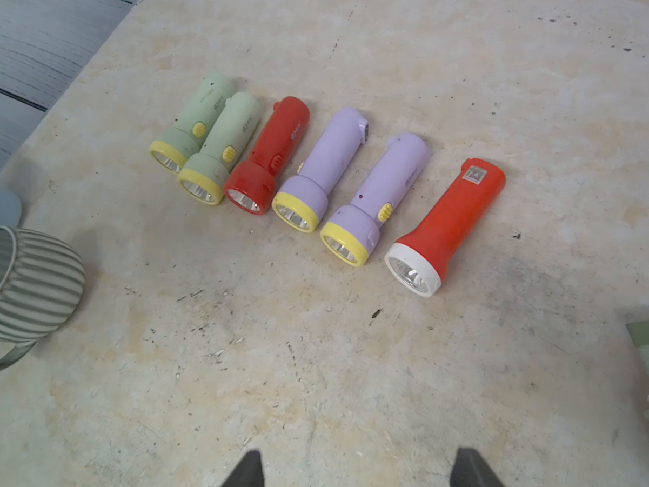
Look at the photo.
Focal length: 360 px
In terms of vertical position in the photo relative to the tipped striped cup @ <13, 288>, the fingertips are further down.
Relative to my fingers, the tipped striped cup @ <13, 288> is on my left.
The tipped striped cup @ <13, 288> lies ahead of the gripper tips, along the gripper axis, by 21 cm.
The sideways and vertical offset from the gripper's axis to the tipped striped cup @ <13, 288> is 31 cm left and 8 cm down.
